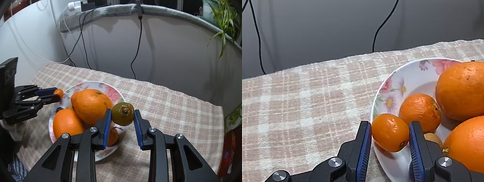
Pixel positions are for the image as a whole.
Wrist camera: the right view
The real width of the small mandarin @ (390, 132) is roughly 3 cm.
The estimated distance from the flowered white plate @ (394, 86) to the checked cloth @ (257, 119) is 15 cm.
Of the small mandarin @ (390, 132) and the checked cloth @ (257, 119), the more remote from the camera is the checked cloth.
